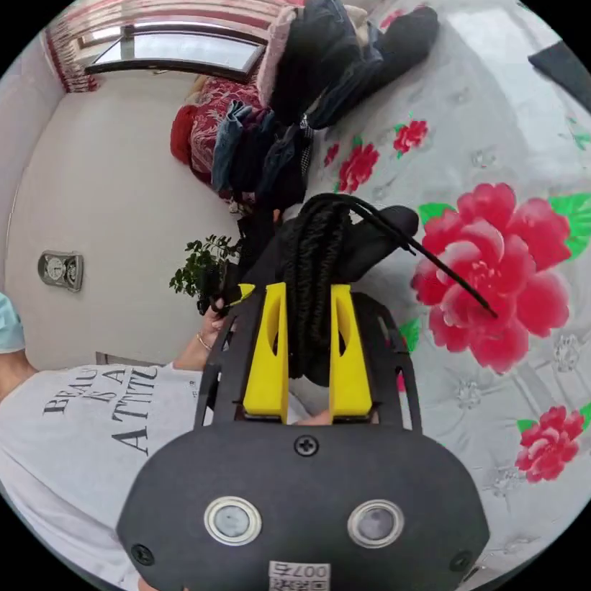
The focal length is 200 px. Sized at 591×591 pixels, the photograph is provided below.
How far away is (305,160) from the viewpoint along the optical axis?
0.785 metres

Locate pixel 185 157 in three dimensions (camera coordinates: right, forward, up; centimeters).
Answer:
(-99.6, 140.3, 122.8)

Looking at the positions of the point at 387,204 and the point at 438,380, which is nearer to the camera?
the point at 438,380

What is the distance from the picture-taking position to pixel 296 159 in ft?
2.452

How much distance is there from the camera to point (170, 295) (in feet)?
5.391

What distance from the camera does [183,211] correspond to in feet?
5.256

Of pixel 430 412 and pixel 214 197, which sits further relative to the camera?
pixel 214 197

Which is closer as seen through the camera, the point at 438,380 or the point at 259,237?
the point at 438,380

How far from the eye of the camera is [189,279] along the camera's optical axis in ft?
4.242

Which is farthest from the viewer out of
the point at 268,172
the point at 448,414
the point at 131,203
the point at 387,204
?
the point at 131,203

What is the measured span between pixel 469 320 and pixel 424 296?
0.266 feet

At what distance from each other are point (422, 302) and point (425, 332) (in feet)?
0.151

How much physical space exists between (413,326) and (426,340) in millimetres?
31

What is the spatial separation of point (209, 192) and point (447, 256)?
6.566 feet

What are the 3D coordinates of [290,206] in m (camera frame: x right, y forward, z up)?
(-0.025, 0.905, 0.422)

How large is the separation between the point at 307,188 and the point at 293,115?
0.988 ft

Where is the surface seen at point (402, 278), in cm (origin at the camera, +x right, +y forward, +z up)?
(18.2, 31.4, 2.8)

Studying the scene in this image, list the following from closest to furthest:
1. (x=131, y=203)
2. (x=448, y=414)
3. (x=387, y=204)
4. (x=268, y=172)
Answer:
(x=448, y=414), (x=387, y=204), (x=268, y=172), (x=131, y=203)

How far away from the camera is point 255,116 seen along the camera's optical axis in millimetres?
707

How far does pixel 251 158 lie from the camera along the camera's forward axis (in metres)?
0.759

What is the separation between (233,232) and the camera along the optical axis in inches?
72.43

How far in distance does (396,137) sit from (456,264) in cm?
33.8

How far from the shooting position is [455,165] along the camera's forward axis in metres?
0.222
